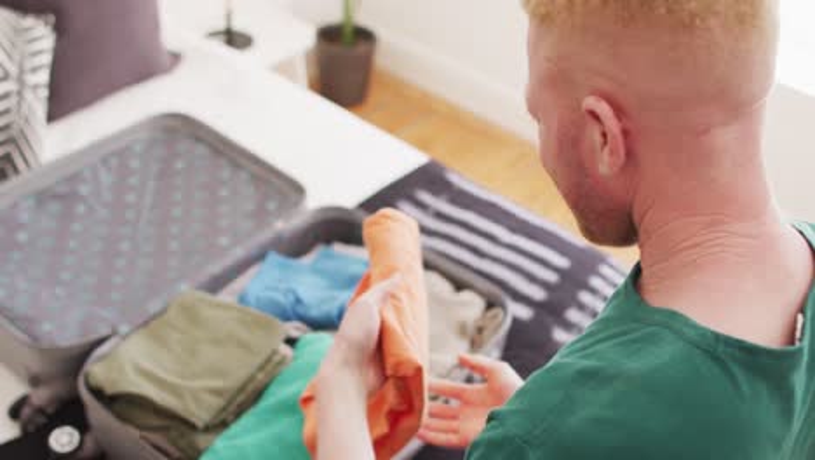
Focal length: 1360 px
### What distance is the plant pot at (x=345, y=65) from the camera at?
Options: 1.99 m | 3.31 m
3.31 m

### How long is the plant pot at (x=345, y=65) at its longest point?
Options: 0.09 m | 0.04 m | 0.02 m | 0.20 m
0.20 m

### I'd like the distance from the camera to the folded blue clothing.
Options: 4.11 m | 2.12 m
2.12 m

